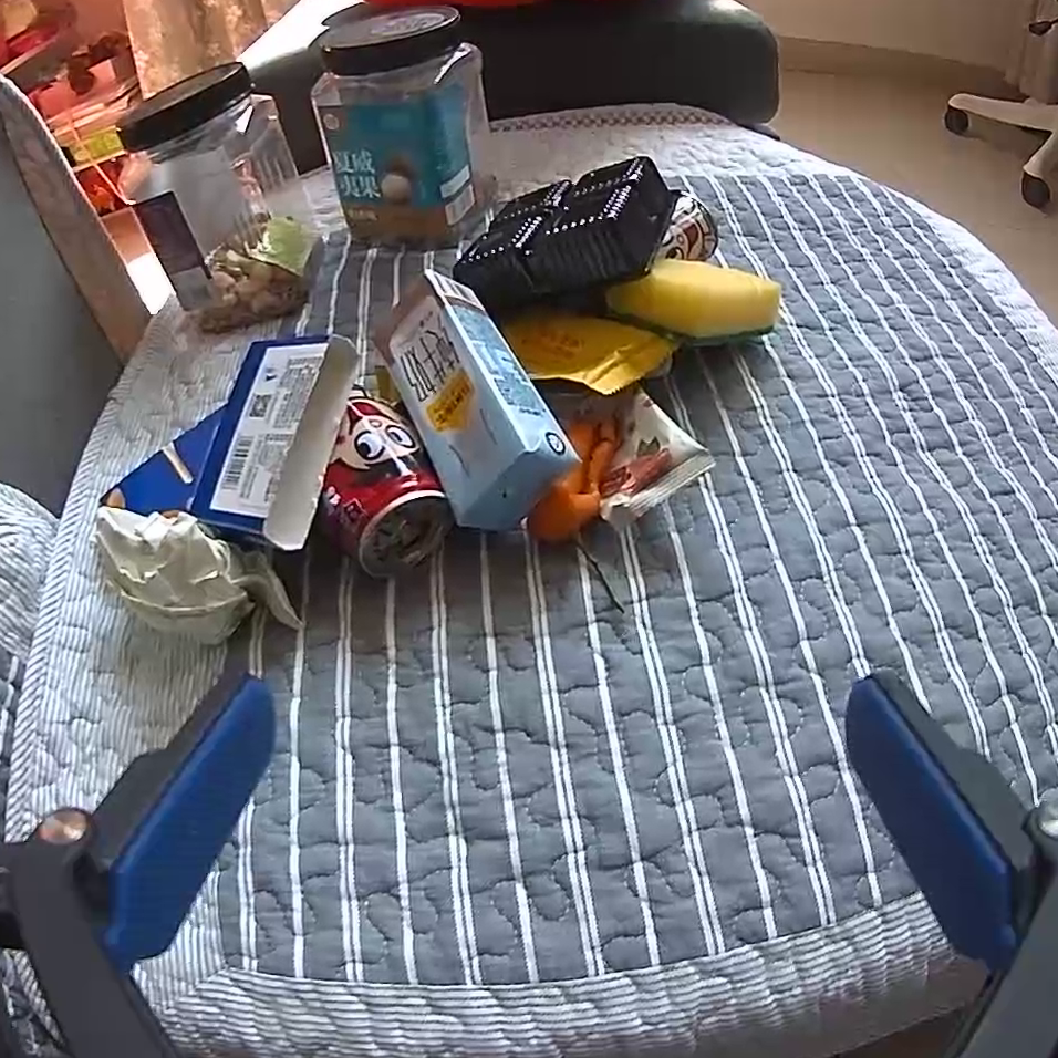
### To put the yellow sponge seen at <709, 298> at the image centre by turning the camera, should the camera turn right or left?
right

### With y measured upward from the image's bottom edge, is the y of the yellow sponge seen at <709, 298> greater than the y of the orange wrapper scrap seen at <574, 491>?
yes

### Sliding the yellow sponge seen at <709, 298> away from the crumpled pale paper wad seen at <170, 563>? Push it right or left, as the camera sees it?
right

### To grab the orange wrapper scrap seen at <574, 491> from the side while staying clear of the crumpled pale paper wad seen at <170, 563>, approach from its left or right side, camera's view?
right

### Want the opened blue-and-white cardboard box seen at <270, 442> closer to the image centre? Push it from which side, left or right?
left

